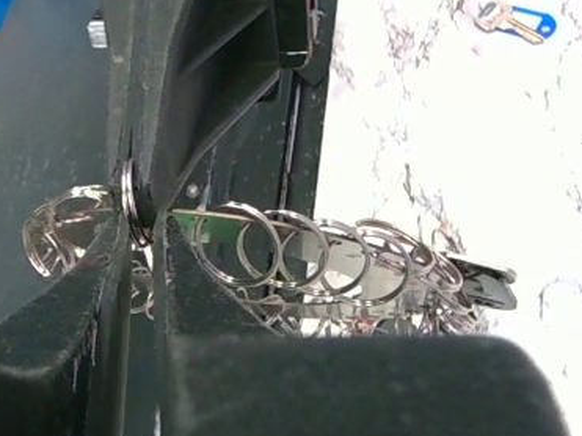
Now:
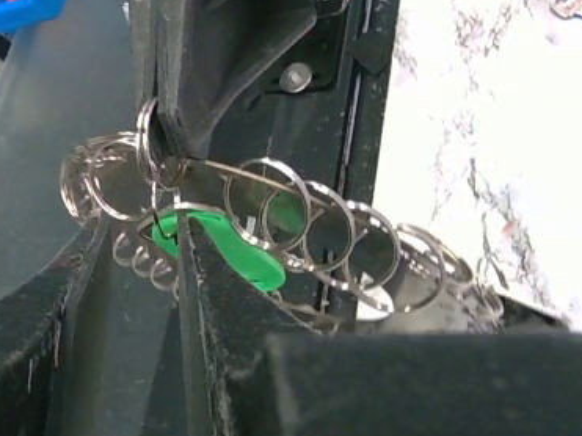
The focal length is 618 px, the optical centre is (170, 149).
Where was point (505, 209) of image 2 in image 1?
[438, 211]
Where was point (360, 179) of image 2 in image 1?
[301, 186]
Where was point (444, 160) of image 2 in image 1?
[381, 166]
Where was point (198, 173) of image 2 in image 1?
moved
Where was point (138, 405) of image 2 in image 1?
hidden
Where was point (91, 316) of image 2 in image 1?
on the gripper
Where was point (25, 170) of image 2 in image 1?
out of view
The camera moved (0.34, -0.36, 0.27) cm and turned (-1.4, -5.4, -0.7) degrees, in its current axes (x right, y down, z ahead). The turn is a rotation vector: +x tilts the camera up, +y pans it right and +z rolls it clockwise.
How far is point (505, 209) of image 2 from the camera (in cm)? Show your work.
Same point in image 1: (438, 211)
Lens distortion: small
With the camera's turn undone = (438, 211) rotated by (1.4, 5.4, 0.7) degrees = (509, 202)
Shift in y = 202 - 209 = -7 px, too small to triangulate
Depth ≈ 39.5 cm
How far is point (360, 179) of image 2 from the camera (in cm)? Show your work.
Same point in image 1: (301, 186)
Lens distortion: small
With the camera's turn undone = (301, 186) rotated by (1.4, 5.4, 0.7) degrees = (363, 174)
Shift in y = 174 - 179 = -5 px, too small to triangulate
Depth ≈ 47.0 cm
